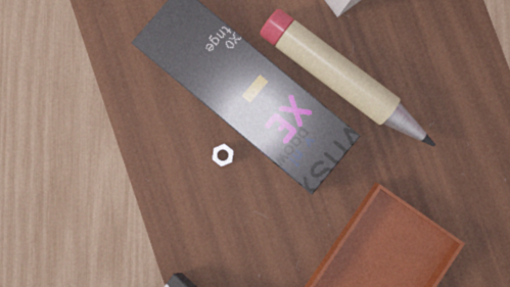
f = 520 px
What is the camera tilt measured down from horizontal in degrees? about 88 deg
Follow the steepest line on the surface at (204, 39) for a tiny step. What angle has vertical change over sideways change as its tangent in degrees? about 0 deg
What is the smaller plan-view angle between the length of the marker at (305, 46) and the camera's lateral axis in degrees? about 37 deg
